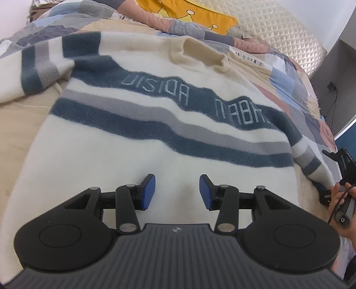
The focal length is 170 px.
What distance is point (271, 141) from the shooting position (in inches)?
11.28

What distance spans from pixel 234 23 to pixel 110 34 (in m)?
0.893

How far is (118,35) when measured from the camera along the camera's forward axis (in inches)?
12.61

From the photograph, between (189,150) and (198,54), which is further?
(198,54)

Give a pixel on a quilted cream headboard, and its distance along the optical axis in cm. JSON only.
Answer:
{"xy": [277, 31], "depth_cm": 88.6}

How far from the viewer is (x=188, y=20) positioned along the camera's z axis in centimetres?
74.3

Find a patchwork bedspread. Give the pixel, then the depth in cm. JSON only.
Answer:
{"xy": [286, 75], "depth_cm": 70.6}

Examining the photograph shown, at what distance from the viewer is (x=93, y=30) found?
406 millimetres

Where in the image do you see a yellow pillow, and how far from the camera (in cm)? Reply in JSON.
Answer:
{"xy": [200, 15], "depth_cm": 77.2}

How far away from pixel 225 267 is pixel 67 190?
0.150 m

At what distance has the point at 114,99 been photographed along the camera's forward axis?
22.4cm

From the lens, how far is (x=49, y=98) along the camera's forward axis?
7.74 inches

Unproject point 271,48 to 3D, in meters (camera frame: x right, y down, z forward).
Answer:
(0.572, -0.560, 0.784)

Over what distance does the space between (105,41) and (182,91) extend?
0.224m

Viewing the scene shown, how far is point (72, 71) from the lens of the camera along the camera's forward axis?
22.7cm

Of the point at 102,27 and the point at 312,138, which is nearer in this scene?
the point at 102,27

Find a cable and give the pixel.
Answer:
[336, 99]

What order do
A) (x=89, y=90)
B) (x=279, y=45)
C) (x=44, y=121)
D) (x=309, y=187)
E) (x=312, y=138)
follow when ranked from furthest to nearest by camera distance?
(x=279, y=45) > (x=312, y=138) > (x=309, y=187) > (x=89, y=90) > (x=44, y=121)

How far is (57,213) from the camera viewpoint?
58 mm

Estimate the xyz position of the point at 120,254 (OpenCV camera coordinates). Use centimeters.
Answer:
(-2.0, 4.0, 4.5)

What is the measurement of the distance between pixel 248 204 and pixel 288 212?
35 millimetres

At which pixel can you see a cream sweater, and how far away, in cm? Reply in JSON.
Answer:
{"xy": [142, 142], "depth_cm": 19.2}
